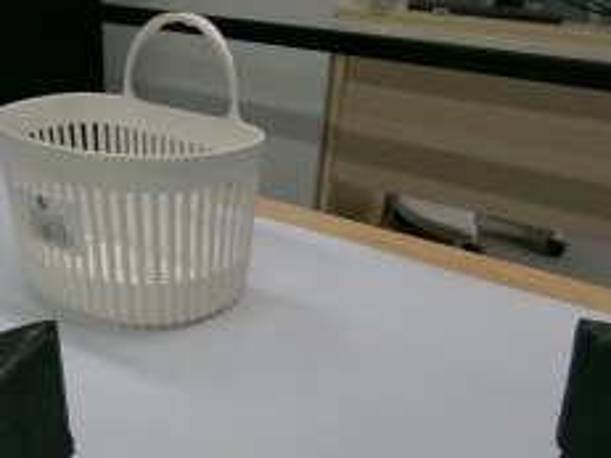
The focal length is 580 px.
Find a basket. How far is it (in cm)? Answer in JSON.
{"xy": [130, 170], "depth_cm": 27.2}
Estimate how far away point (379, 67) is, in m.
1.376
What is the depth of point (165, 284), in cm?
30.9
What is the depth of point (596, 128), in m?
1.220
